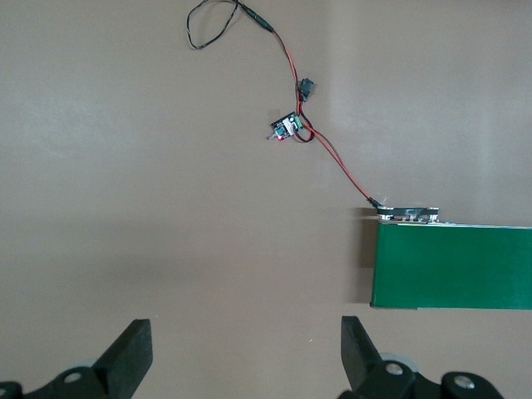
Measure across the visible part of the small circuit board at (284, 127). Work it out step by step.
True span ≈ 6.4 cm
Edge pixels: (268, 137), (299, 119)
Span in the image = √((299 - 268)² + (137 - 119)²) = 36 px
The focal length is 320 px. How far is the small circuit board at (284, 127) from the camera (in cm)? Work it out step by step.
Distance = focal length · true span / span in the image = 320 · 6.4 / 36 = 56.9 cm
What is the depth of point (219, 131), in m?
0.587
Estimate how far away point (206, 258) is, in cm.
61.2
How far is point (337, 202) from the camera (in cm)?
61.1
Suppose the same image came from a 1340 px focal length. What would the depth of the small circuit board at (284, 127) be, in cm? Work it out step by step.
Distance = focal length · true span / span in the image = 1340 · 6.4 / 36 = 238.2 cm
